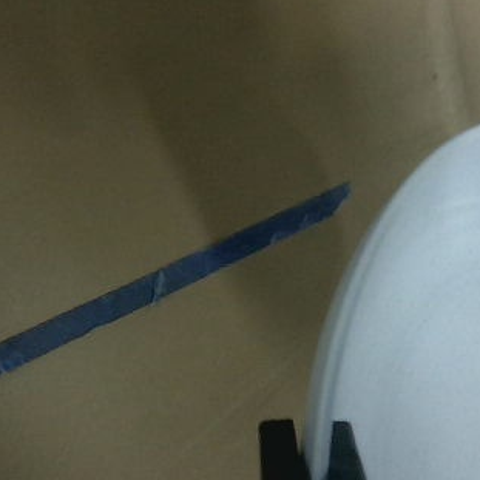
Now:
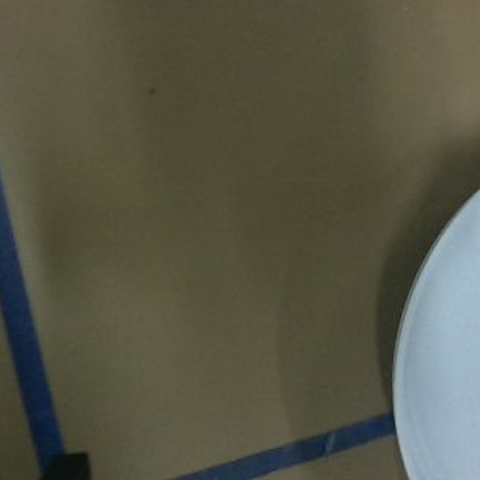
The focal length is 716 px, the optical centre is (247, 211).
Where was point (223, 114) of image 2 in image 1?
out of view
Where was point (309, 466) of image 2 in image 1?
[137, 317]
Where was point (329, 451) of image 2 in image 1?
[160, 294]
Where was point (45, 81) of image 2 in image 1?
out of view
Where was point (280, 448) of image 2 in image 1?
[96, 301]
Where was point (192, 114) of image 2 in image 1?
out of view
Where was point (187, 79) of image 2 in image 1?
out of view
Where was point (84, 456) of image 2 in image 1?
on the gripper
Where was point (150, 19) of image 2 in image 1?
out of view
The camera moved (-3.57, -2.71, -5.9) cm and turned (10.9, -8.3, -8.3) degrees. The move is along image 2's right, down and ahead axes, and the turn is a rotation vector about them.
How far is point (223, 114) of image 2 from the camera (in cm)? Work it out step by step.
Same point in image 1: out of view, so can't triangulate
Estimated depth: about 26.9 cm
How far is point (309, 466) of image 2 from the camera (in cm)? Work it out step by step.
Same point in image 1: (137, 317)
Lens distortion: small
Without the rotation = (137, 317) rotated by (-10.9, 8.3, 8.3) degrees = (214, 449)
Disparity in x = 214 - 309 = -95 px
Pixels from centre = 214 - 247 = -33 px
Depth = (focal length * move right - pixels from centre * move ahead) / disparity = (716 * (-3.57) - (-33) * (-5.9)) / (-95) = (-2556.12 - 194.7) / (-95) = -2750.82 / (-95) = 29.0 cm
